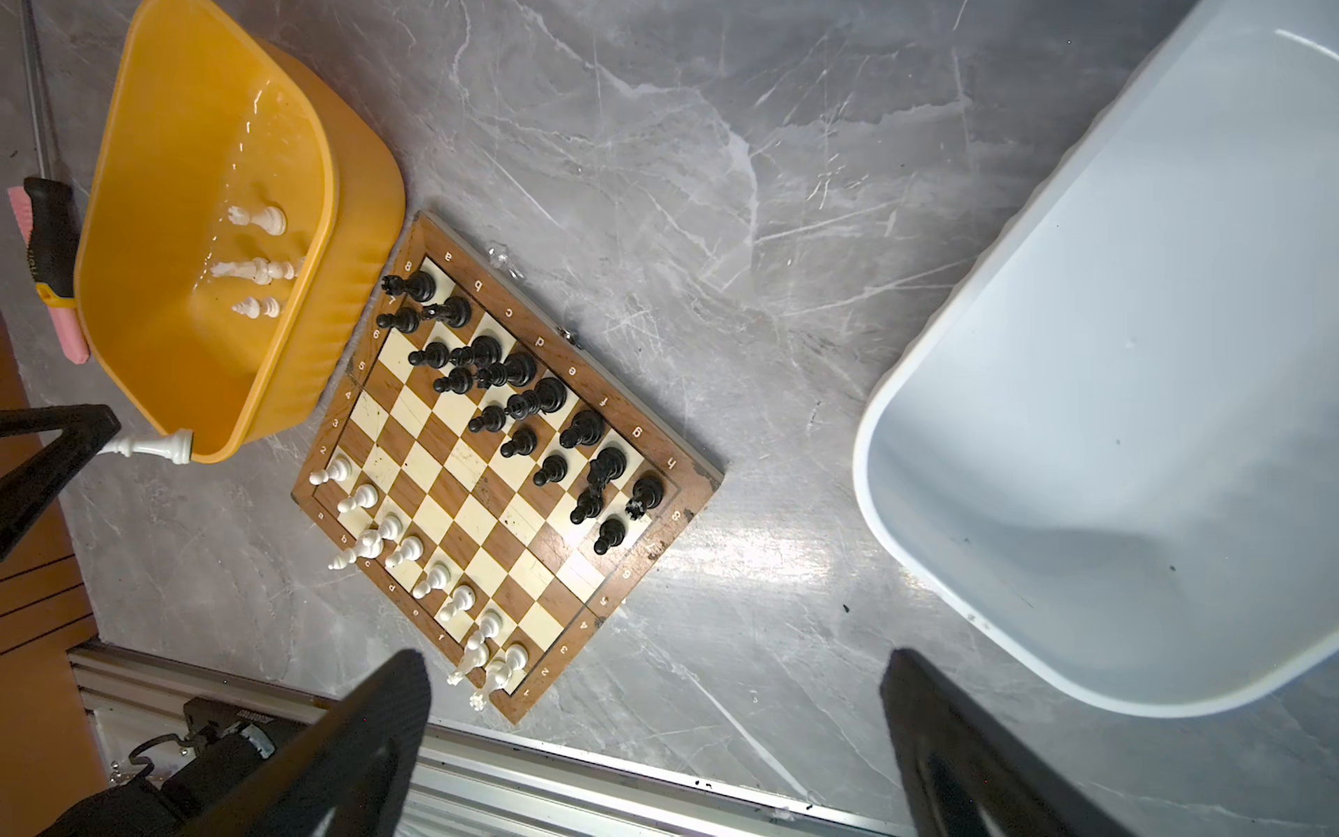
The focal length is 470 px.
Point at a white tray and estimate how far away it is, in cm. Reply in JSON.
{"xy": [1088, 363], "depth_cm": 21.4}
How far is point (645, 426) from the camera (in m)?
0.269
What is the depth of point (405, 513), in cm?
33.4
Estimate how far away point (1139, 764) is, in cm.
24.1
